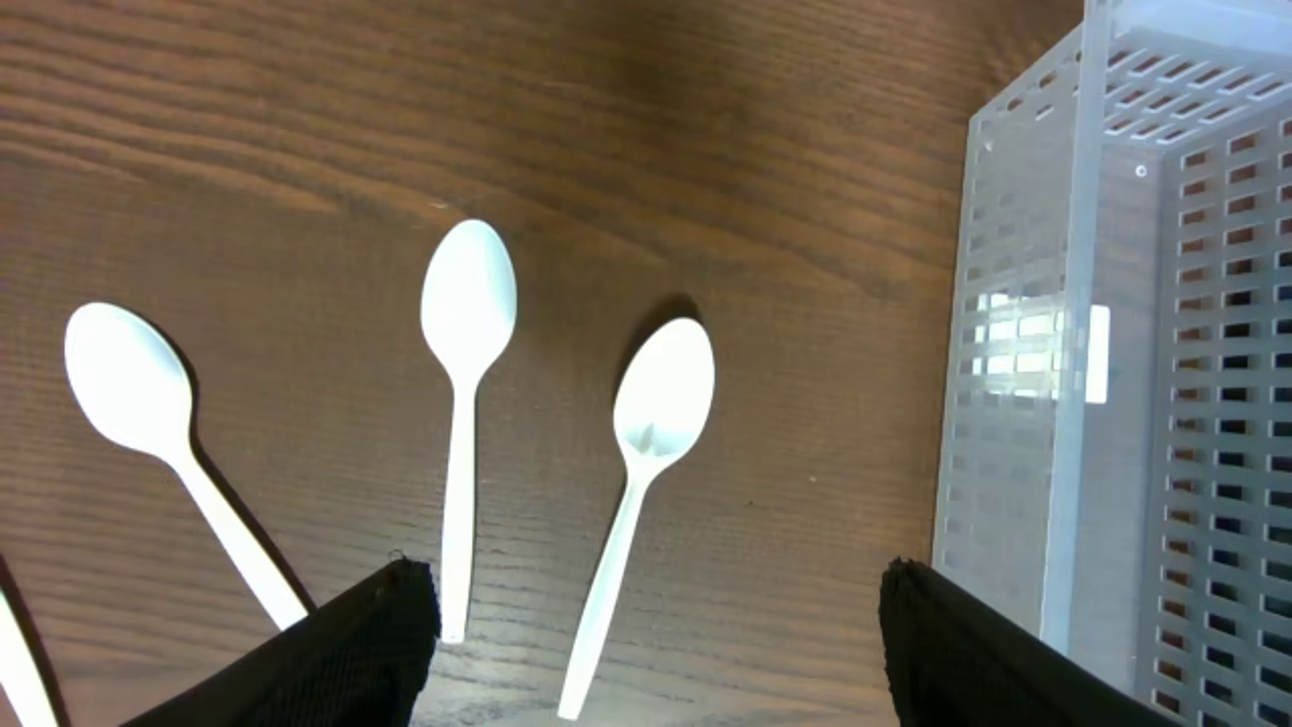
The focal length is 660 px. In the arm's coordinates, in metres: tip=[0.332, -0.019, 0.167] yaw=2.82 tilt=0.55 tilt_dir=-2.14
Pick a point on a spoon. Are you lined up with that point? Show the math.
Spoon: at (667, 390)
Going straight down, the gripper lands at: (582, 476)
Error right in the image ~ 0.033 m
Error up in the image ~ 0.036 m
Image right, in the arm's axes = (cos(yaw), sin(yaw)) = (cos(2.82), sin(2.82)) = (-0.949, 0.316)
Image up, in the arm's axes = (-sin(yaw), cos(yaw)) = (-0.316, -0.949)
Move = error right * image right + error up * image up = 0.033 * (-0.949, 0.316) + 0.036 * (-0.316, -0.949) = (-0.043, -0.024) m
New position = tip + move = (0.332, -0.019) + (-0.043, -0.024) = (0.289, -0.043) m
Distance to move = sqrt((-0.043)**2 + (-0.024)**2) = 0.049 m
Lined up (within 0.02 m)? 0.049 >= 0.02, so no
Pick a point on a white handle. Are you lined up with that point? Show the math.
White handle: at (245, 548)
Going straight down, the gripper lands at: (582, 476)
Error right in the image ~ -0.130 m
Error up in the image ~ -0.028 m
Image right, in the arm's axes = (cos(yaw), sin(yaw)) = (cos(2.82), sin(2.82)) = (-0.949, 0.316)
Image up, in the arm's axes = (-sin(yaw), cos(yaw)) = (-0.316, -0.949)
Move = error right * image right + error up * image up = -0.130 * (-0.949, 0.316) + (-0.028) * (-0.316, -0.949) = (0.132, -0.015) m
New position = tip + move = (0.332, -0.019) + (0.132, -0.015) = (0.464, -0.034) m
Distance to move = sqrt(0.132**2 + (-0.015)**2) = 0.133 m
Lined up (within 0.02 m)? 0.133 >= 0.02, so no
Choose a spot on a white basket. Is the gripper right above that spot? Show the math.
White basket: at (1115, 477)
Going straight down, the gripper lands at: (582, 476)
Error right in the image ~ 0.248 m
Error up in the image ~ -0.001 m
Image right, in the arm's axes = (cos(yaw), sin(yaw)) = (cos(2.82), sin(2.82)) = (-0.949, 0.316)
Image up, in the arm's axes = (-sin(yaw), cos(yaw)) = (-0.316, -0.949)
Move = error right * image right + error up * image up = 0.248 * (-0.949, 0.316) + (-0.001) * (-0.316, -0.949) = (-0.235, 0.079) m
New position = tip + move = (0.332, -0.019) + (-0.235, 0.079) = (0.097, 0.060) m
Distance to move = sqrt((-0.235)**2 + 0.079**2) = 0.248 m
Lined up (within 0.02 m)? 0.248 >= 0.02, so no
